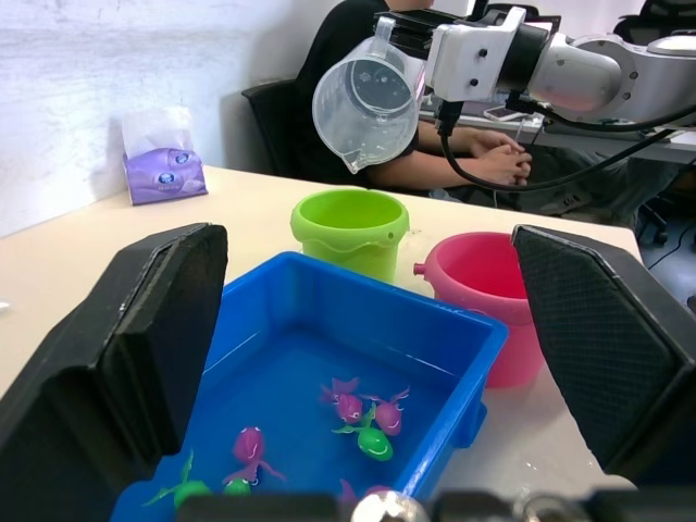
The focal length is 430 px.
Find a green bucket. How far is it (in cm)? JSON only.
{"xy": [351, 244], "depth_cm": 36.2}
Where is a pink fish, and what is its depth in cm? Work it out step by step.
Position in the image: (250, 445)
Edges: (254, 427), (254, 484)
Span in the image = 484 − 427 = 57 px
Real span ≈ 3.4 cm
Distance = focal length × real span / span in the image = 430 × 3.4 / 57 = 25.6 cm
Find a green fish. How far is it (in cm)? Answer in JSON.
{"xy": [373, 440], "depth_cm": 25.4}
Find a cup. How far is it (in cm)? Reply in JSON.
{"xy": [472, 272], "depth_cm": 35.4}
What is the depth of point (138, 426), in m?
0.06
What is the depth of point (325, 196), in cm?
44.4
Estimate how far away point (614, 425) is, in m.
0.07
